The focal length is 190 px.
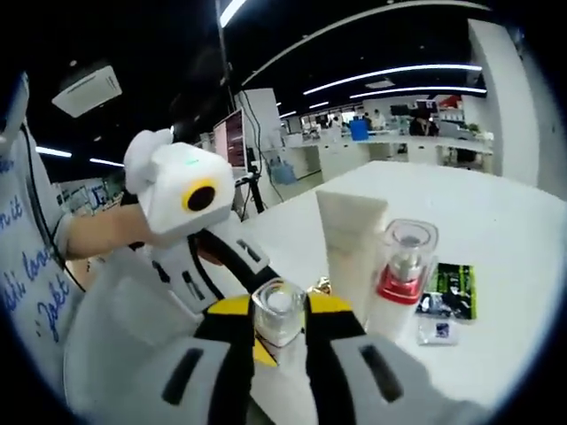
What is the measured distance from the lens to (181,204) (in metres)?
0.110

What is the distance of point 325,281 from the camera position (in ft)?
0.961

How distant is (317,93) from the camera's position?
457.1 cm

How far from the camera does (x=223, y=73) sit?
1.241 feet

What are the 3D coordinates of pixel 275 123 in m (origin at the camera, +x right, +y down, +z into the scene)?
(-0.148, -2.239, 4.353)

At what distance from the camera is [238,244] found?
0.161m

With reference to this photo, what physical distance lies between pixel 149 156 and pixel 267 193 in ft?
7.205

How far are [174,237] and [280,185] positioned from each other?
11.748 feet

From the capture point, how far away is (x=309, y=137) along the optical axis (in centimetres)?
360.5

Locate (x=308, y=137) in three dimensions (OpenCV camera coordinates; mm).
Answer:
(557, -1535, 3619)

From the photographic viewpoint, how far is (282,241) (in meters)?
0.448

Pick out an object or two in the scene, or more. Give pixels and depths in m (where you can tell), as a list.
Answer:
- dark sachet (452,290)
- bottle (276,311): 0.107 m

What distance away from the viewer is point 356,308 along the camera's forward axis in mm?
142

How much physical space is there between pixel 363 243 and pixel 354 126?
2.936 m

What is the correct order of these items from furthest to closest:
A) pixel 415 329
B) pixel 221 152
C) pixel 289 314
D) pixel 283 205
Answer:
1. pixel 221 152
2. pixel 283 205
3. pixel 415 329
4. pixel 289 314

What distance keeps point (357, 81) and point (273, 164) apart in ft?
11.050

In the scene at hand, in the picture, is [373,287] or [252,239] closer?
[373,287]

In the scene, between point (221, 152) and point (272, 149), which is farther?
point (272, 149)
